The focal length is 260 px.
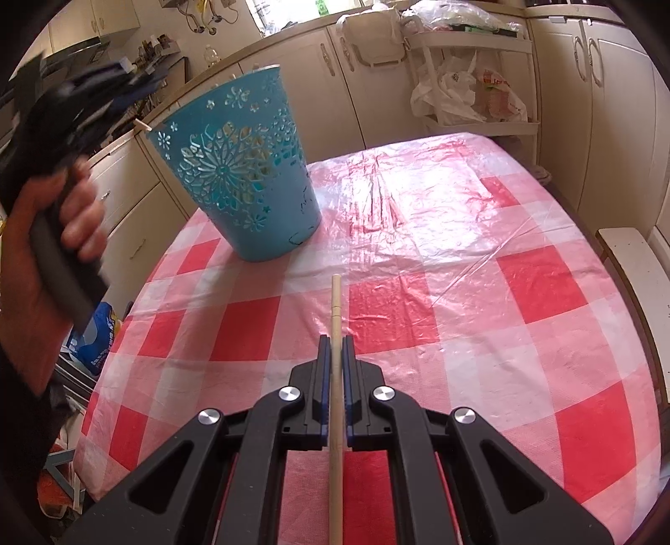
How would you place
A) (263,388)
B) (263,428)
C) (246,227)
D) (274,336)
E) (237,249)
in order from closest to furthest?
(263,428), (263,388), (274,336), (246,227), (237,249)

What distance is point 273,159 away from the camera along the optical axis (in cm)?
18.0

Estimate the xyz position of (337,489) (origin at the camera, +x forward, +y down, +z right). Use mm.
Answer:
(88, 94, 0)

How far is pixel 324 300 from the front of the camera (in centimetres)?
18.5

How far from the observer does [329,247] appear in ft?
0.738

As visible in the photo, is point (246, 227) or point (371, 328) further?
point (246, 227)

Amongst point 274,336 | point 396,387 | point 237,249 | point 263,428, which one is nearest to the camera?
point 263,428

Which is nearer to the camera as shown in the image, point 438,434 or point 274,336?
point 438,434

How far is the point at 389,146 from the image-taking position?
0.342 meters

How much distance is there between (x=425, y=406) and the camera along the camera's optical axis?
11.4 cm

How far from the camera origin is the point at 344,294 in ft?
0.604

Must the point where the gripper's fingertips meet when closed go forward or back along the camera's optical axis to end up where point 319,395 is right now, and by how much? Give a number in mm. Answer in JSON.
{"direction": "back", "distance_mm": 50}

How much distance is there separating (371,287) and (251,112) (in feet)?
0.502

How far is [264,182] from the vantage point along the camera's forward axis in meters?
0.186

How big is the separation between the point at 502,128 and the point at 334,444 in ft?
2.827

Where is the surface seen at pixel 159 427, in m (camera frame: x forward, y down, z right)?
(0.142, 0.115, -0.140)

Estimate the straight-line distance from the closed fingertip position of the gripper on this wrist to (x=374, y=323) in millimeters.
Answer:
40

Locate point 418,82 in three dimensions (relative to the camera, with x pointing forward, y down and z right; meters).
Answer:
(0.619, -0.639, 0.264)

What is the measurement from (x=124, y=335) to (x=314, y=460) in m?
0.281

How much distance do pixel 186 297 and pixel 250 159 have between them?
162 millimetres

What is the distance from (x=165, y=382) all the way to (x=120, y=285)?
1170mm

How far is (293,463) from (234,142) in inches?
8.10

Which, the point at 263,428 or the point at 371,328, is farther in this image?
the point at 371,328

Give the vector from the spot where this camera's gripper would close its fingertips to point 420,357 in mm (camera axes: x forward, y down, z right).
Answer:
(6, 6, 45)

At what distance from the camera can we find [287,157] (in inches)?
7.50

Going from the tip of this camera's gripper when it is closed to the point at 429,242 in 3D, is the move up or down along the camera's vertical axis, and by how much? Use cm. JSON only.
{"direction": "up", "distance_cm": 6.6}

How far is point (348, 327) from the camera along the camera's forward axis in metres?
0.164
